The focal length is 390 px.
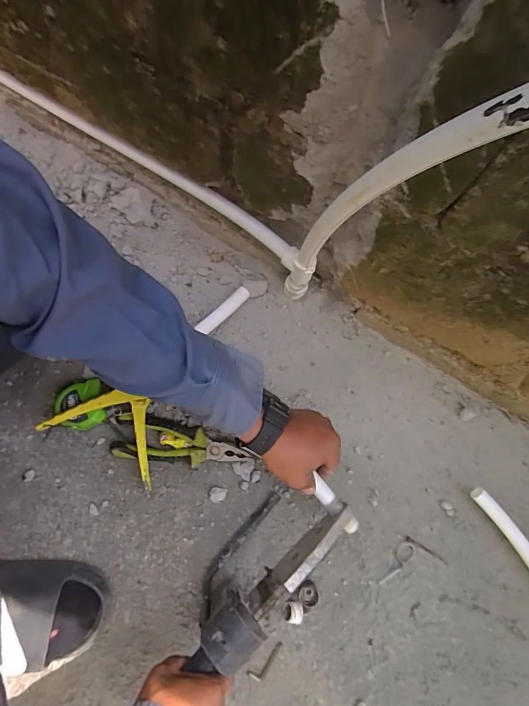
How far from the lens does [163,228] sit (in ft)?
2.035

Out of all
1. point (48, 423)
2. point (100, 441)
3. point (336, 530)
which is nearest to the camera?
point (336, 530)

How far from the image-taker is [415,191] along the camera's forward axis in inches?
12.85

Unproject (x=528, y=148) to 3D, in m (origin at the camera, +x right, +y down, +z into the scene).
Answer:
(0.169, -0.131, 0.252)

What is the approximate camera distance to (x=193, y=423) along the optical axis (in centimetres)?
56.6

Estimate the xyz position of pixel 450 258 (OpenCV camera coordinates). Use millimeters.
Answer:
(178, -90, 377)

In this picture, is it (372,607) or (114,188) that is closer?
(372,607)

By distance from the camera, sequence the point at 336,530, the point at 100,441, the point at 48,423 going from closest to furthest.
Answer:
the point at 336,530
the point at 48,423
the point at 100,441

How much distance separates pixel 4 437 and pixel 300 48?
0.598m

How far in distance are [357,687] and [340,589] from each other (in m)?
0.120

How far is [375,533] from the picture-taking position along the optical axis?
558mm

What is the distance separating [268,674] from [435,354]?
0.486 m

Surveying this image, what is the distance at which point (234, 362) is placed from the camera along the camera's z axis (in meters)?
0.419

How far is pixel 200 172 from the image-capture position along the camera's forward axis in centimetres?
49.3

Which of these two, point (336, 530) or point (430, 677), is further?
point (430, 677)

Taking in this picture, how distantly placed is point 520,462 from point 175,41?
0.675 metres

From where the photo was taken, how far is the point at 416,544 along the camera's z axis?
1.823ft

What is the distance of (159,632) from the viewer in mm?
531

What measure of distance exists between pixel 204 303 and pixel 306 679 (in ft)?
1.775

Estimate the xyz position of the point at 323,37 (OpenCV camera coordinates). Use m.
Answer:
(0.039, -0.207, 0.259)

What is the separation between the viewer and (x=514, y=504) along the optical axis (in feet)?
1.897

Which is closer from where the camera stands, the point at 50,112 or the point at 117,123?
the point at 117,123

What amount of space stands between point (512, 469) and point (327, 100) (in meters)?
0.564
